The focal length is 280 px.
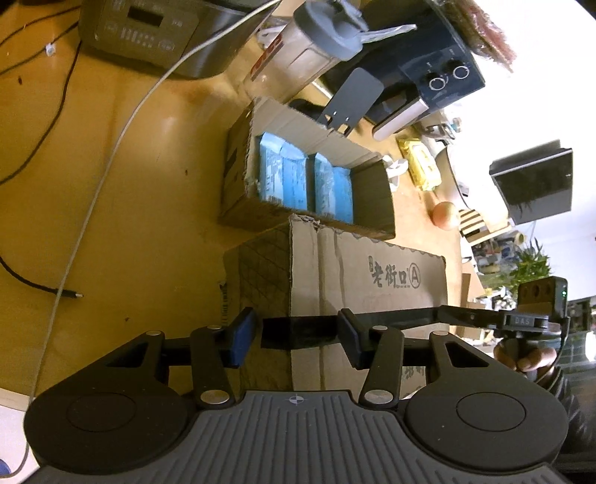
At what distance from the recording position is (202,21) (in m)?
0.18

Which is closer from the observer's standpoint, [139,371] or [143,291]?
[139,371]

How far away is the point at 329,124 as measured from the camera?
0.38m

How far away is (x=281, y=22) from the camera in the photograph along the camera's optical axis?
39.3 cm

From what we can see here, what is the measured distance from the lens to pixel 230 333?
10.0 cm

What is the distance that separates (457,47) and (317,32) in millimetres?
281

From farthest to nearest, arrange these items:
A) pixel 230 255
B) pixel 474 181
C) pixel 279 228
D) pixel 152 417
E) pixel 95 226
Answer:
pixel 474 181 → pixel 95 226 → pixel 230 255 → pixel 279 228 → pixel 152 417

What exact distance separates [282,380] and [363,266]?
0.09 m

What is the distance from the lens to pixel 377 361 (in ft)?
0.25

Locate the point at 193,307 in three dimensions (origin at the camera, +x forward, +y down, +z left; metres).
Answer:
(0.261, 0.056, 0.101)

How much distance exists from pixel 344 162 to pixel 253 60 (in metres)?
0.23

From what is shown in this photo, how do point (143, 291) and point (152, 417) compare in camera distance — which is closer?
point (152, 417)

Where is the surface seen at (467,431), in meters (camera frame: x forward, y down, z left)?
(0.042, 0.039, -0.038)

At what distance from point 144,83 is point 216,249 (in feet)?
0.76

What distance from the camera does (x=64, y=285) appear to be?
7.23 inches

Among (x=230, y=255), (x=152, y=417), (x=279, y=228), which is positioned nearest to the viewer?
(x=152, y=417)

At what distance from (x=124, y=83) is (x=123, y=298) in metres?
0.25

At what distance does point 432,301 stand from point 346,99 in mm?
289

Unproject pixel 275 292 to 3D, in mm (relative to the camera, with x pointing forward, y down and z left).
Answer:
(143, 22, 10)

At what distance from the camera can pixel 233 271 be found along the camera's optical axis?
181mm

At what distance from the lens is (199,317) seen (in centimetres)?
26.2

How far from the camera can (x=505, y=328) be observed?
0.20m
